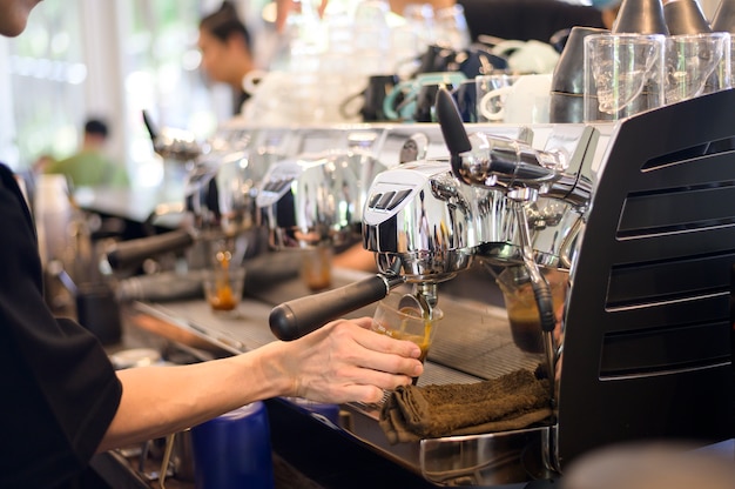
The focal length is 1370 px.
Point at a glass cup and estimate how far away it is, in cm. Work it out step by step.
Position in the image: (405, 323)
Edge pixels: (377, 307), (432, 339)
Span in pixels = sqrt((432 - 377)^2 + (339 - 307)^2) = 64 px
True span ≈ 7.3 cm
Distance = focal length * true span / span in pixels = 1370 * 7.3 / 64 = 156.3 cm
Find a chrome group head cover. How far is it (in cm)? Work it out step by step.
Position in the image: (430, 221)
Edge pixels: (363, 218), (511, 223)
Span in pixels = sqrt((511 - 363)^2 + (223 - 218)^2) = 148 px
True span ≈ 16.3 cm
Distance = focal length * true span / span in pixels = 1370 * 16.3 / 148 = 150.9 cm
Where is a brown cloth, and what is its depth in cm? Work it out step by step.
Position in the image: (465, 408)
Edge pixels: (379, 420), (548, 396)
Span in pixels = sqrt((548 - 379)^2 + (420 - 396)^2) = 171 px
True span ≈ 17.9 cm
Distance = focal length * true span / span in pixels = 1370 * 17.9 / 171 = 143.4 cm
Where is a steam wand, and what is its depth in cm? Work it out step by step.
Position in the image: (539, 290)
Edge pixels: (518, 199), (553, 403)
Span in pixels = sqrt((553 - 518)^2 + (403 - 199)^2) = 207 px
True span ≈ 21.4 cm
Distance = focal length * true span / span in pixels = 1370 * 21.4 / 207 = 141.6 cm
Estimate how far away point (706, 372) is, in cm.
148.9
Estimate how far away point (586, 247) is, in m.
1.387
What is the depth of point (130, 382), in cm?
155.4
